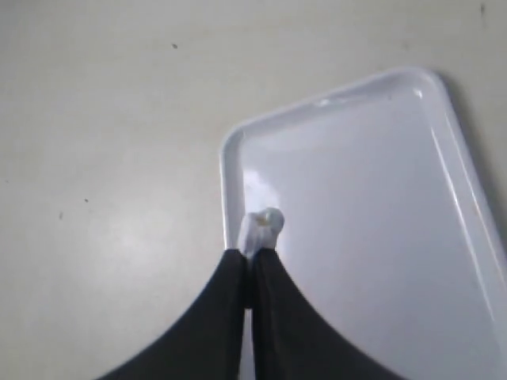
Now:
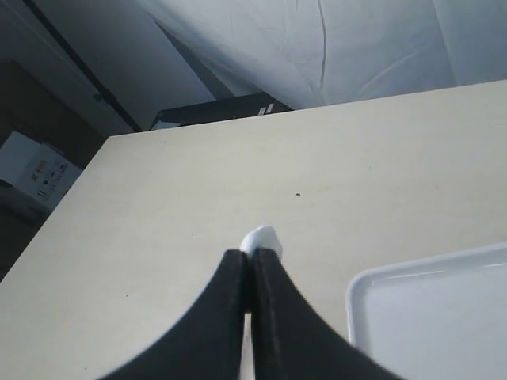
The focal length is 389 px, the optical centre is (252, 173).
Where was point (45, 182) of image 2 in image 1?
out of view
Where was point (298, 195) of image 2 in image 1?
[172, 43]
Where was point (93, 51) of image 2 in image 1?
out of view
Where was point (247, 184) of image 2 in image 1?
[117, 36]
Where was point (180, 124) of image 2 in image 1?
out of view
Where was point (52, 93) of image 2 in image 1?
out of view
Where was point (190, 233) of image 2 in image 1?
[62, 105]
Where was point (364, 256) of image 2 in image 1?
[239, 107]
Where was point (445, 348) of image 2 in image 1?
[311, 195]
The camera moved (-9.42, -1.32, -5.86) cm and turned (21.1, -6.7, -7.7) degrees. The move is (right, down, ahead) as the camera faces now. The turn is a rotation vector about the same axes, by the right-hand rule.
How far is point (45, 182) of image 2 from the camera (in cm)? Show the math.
Match in image 1: out of view, so can't triangulate
Estimated depth ≈ 165.1 cm
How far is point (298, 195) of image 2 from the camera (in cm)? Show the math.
Match in image 1: (172, 43)
Lens distortion: small
With the camera's turn undone = (172, 43) rotated by (-21.1, 6.7, 7.7) degrees = (229, 186)
Disparity in x = 229 − 298 = -69 px
Pixels from centre = 229 − 252 = -23 px
Depth = (focal length × move right − pixels from centre × move ahead) ÷ disparity = (389 × (-9.42) − (-23) × (-5.86)) ÷ (-69) = (-3664.38 − 134.78) ÷ (-69) = -3799.16 ÷ (-69) = 55.1 cm
